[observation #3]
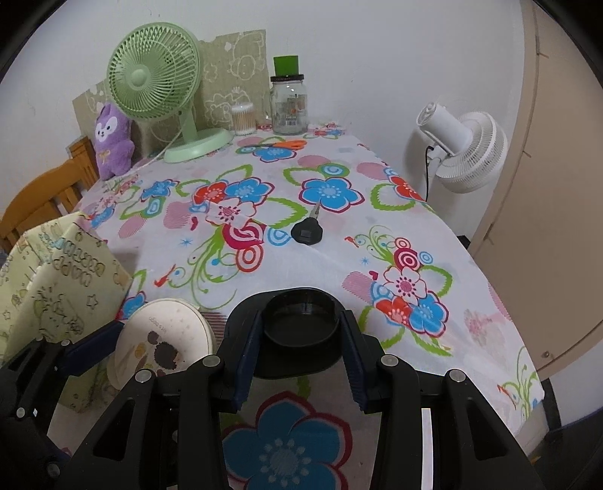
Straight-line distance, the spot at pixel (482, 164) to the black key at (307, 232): 20.9 inches.
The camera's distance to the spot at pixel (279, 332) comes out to 4.5 inches.
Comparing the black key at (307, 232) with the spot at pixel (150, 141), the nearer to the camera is the black key at (307, 232).
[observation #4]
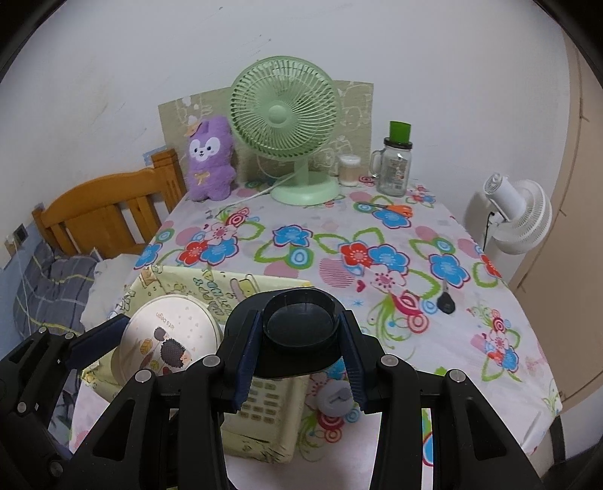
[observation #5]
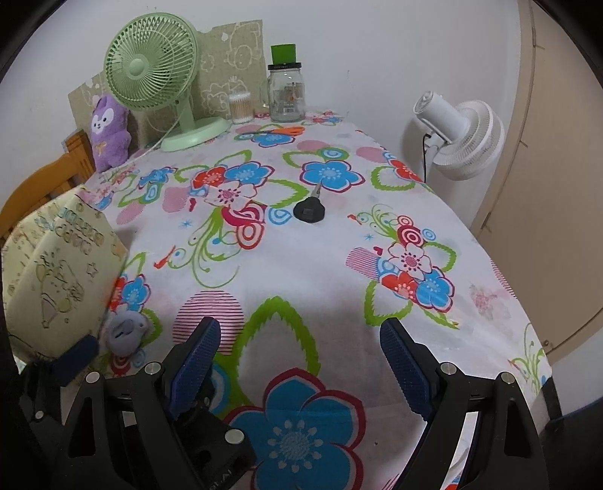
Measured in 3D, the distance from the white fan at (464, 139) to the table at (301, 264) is 24.4 inches.
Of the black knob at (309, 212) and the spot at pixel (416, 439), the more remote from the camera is the black knob at (309, 212).
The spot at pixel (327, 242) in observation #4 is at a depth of 15.9 inches.
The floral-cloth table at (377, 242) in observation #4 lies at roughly 15.7 inches from the camera.
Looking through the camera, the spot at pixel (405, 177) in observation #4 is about 19.6 inches away.
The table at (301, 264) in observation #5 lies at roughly 7.3 inches from the camera.
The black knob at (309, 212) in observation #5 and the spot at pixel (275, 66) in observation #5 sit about 14.7 inches from each other.
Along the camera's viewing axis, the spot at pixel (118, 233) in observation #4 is 26.5 inches out.
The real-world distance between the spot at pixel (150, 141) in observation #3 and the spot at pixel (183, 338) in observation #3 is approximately 25.3 inches.
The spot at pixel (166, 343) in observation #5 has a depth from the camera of 5.6 inches.
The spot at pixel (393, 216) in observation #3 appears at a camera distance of 9.8 inches.
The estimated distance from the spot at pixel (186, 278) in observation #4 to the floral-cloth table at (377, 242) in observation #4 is 12.5 inches.
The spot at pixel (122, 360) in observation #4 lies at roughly 3.9 inches from the camera.
